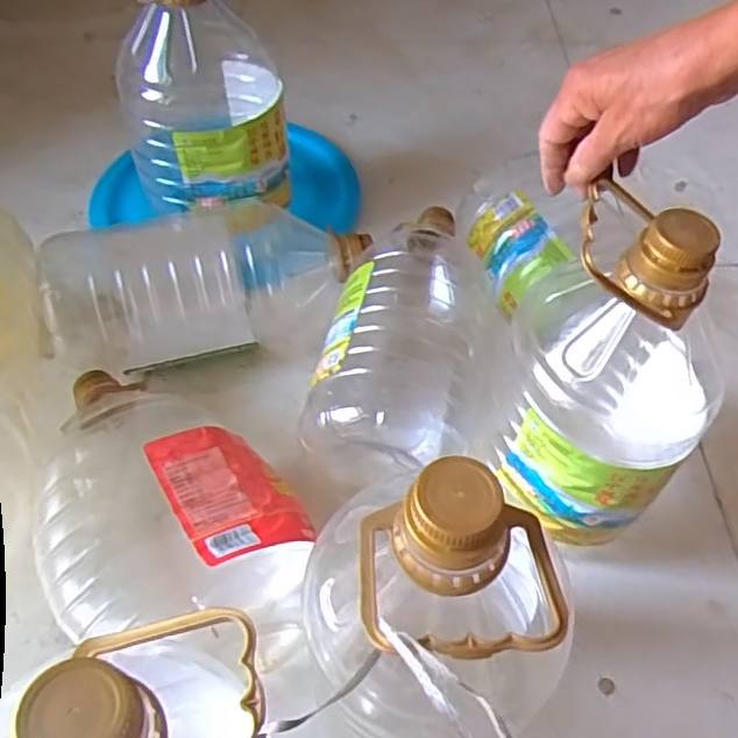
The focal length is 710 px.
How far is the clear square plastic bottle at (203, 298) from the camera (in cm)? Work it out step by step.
Edge pixels: (40, 287), (368, 247)
Actual size ≈ 34.0 cm
Size in the image = √((368 − 40)² + (287 − 247)²) = 330 px
Distance = focal length × actual size ÷ size in the image = 710 × 34.0 ÷ 330 = 73.2 cm
